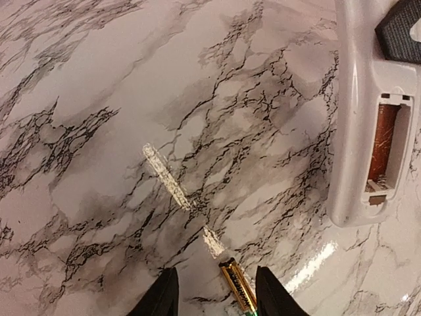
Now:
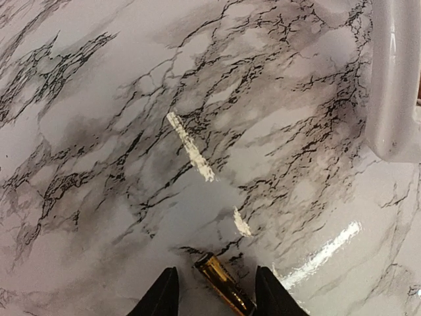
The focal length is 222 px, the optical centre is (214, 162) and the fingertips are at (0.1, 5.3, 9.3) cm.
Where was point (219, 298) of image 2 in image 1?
out of view
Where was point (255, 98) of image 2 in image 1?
[244, 177]
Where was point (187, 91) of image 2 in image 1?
[189, 174]
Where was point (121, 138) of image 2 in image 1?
[135, 215]
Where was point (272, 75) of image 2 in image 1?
[257, 155]
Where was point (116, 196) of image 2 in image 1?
[136, 262]
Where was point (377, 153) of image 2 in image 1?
[335, 222]
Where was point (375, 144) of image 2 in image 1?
[332, 217]
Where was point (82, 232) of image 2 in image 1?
[107, 292]
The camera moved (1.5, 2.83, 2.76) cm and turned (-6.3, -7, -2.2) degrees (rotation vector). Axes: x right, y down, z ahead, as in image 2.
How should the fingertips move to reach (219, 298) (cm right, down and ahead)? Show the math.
In image 1: out of view, so can't triangulate
Depth ≈ 9.4 cm
Right of the camera ≈ 0.2 cm
Down from the camera ≈ 6.6 cm
Offset = (right, down, depth) - fingertips = (0.2, 6.6, 9.4) - (0.1, 5.3, 9.3) = (0.1, 1.3, 0.1) cm
Between the fingers? maybe
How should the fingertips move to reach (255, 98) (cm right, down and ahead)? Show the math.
In image 1: (244, 177)
Lens distortion: small
With the camera's turn undone = (244, 177) rotated by (6.3, 7, 2.2) degrees = (272, 154)
Shift in y = 154 - 98 = 56 px
Pixels from centre = 154 - 162 = -8 px
Depth = (focal length · move down - pixels from centre · move ahead) / shift = (222 · 2.83 - (-8) · 2.76) / 56 = (628.26 - (-22.08)) / 56 = 650.34 / 56 = 11.6 cm
Right of the camera ≈ 2.2 cm
Down from the camera ≈ -3.5 cm
Offset = (right, down, depth) - fingertips = (2.2, -3.5, 11.6) - (0.1, 5.3, 9.3) = (2.1, -8.8, 2.3) cm
Between the fingers? no
